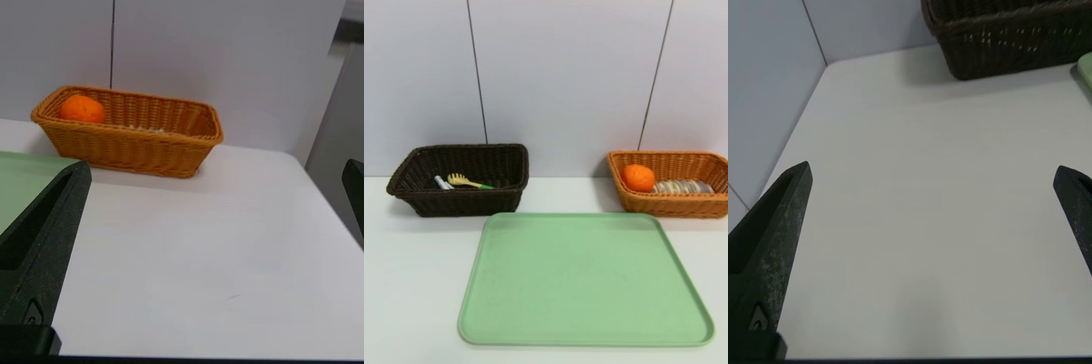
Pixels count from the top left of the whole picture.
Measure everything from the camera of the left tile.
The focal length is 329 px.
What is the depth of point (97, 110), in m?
0.54
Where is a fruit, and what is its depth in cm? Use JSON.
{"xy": [81, 110], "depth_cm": 52.3}
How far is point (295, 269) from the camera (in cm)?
39.9
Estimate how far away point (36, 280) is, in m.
0.07
